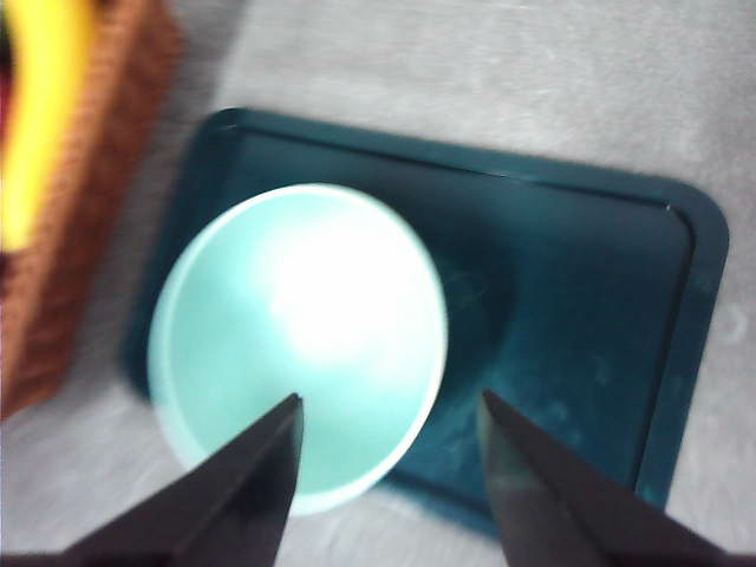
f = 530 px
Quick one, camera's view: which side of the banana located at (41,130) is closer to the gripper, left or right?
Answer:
Right.
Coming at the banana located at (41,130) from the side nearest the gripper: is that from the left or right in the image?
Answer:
Right.
